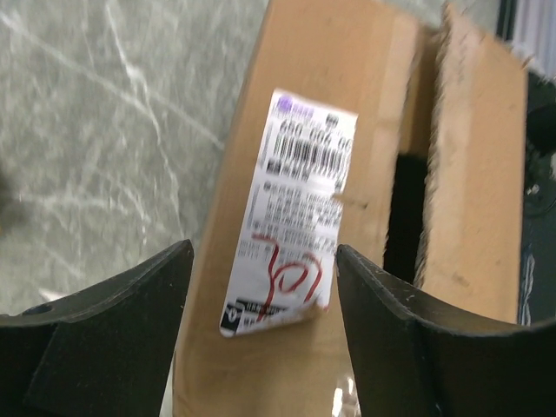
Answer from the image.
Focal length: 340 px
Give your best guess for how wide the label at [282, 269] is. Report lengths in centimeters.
It measures about 5 cm.
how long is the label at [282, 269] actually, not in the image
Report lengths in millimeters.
Around 121 mm long.
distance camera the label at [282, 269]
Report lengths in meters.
About 0.17 m from the camera.
